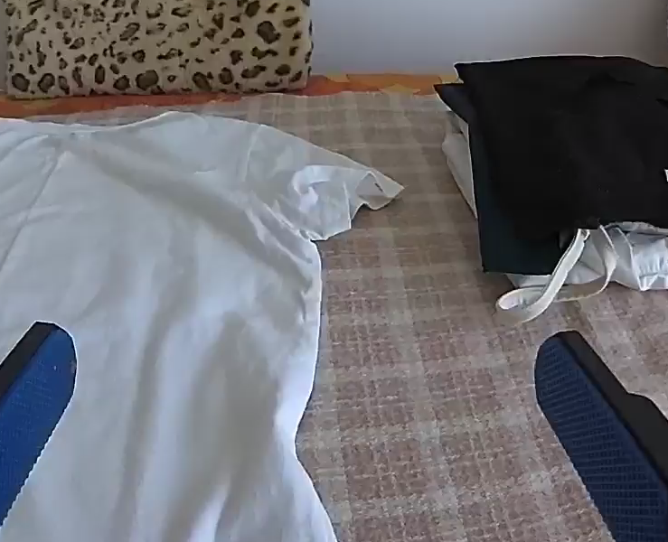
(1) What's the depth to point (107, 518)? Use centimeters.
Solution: Approximately 21.9 cm.
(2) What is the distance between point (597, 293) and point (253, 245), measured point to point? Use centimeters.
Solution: About 21.9 cm apart.
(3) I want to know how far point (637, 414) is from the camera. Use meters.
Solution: It's roughly 0.078 m from the lens.
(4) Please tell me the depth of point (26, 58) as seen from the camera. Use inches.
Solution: It's 21.1 in away.
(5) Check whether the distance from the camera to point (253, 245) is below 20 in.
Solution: Yes.
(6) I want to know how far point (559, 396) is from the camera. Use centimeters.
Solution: Approximately 9.9 cm.
